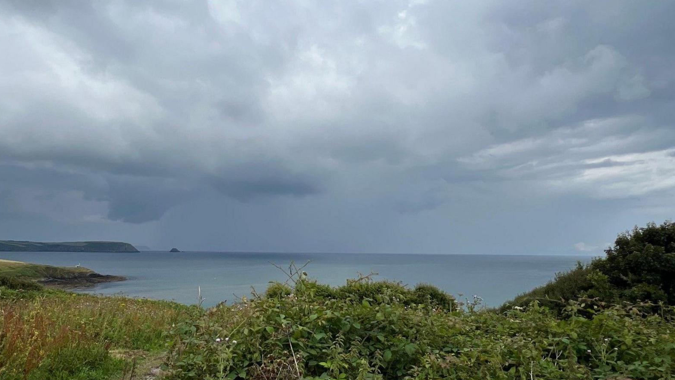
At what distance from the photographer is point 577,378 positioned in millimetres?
3642

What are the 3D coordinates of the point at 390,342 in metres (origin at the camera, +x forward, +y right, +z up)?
(4.04, 0.52, -1.53)

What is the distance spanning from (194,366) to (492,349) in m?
2.79

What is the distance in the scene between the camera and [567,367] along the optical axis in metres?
3.65

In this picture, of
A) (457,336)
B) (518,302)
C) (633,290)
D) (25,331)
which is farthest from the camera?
(518,302)

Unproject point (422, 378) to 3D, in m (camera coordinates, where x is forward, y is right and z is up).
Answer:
(3.29, 0.68, -1.54)

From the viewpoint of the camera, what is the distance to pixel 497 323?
18.3 feet

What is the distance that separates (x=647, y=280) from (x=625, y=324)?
1365cm

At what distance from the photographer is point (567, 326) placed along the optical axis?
456cm

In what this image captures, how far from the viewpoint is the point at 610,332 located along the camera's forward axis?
15.0ft

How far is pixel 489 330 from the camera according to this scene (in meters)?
5.35

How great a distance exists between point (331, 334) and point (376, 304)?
1638 mm

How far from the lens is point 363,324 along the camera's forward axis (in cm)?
427

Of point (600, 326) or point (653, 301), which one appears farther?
point (653, 301)

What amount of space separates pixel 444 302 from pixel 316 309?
871cm

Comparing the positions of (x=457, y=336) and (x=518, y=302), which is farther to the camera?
(x=518, y=302)

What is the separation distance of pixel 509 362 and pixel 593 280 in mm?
14791

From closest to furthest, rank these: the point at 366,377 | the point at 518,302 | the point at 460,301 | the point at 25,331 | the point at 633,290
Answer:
the point at 366,377 → the point at 25,331 → the point at 460,301 → the point at 633,290 → the point at 518,302

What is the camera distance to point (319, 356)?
12.2 feet

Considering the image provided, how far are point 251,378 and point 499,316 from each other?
4339mm

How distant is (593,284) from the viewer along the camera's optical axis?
54.2 ft

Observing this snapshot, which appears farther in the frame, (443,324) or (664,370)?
(443,324)

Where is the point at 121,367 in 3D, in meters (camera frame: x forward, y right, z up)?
(6.94, -3.86, -3.17)
